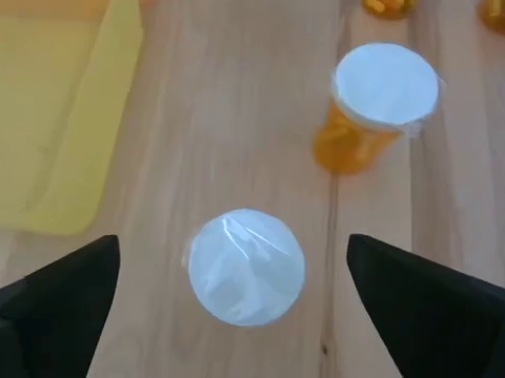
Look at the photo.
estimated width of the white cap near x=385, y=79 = 45 millimeters
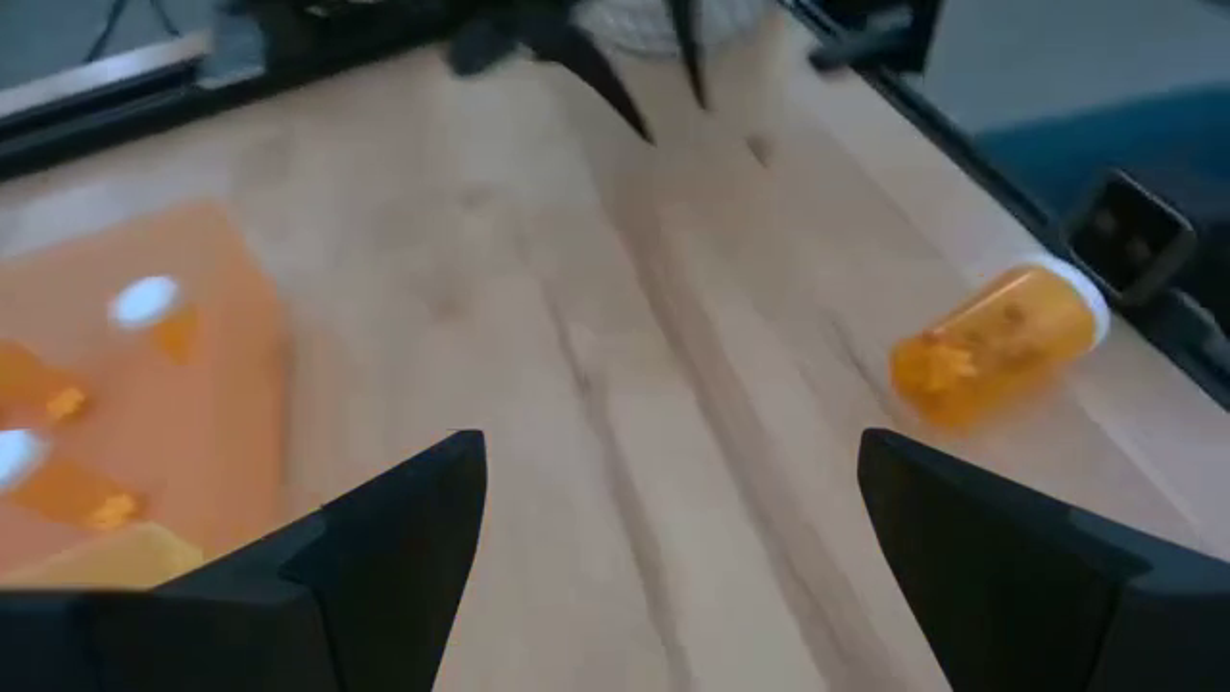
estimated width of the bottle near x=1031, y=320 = 39 millimeters
